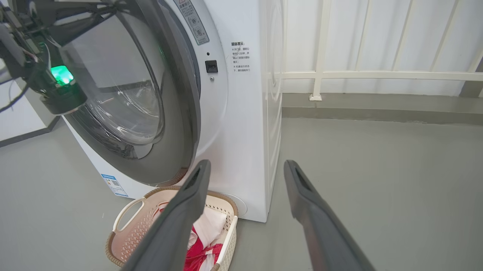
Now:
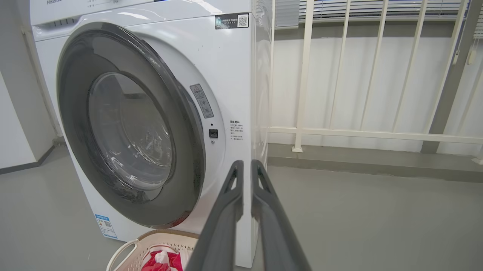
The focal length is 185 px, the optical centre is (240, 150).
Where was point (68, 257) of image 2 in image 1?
[83, 216]
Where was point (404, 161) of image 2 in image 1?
[441, 106]
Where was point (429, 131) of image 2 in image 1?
[476, 70]
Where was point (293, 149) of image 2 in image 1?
[310, 97]
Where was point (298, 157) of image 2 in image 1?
[316, 106]
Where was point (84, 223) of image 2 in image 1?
[96, 183]
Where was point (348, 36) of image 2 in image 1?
out of view
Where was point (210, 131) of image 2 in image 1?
[207, 63]
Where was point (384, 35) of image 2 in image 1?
out of view
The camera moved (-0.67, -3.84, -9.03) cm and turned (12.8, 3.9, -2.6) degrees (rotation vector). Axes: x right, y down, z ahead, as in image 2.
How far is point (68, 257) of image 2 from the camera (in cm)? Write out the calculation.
Match in image 1: (83, 216)
Lens distortion: too large to triangulate
Estimated depth ≈ 67.1 cm
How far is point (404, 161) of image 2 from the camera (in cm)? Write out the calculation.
Match in image 1: (441, 106)
Lens distortion: too large to triangulate
Estimated depth ≈ 115.8 cm
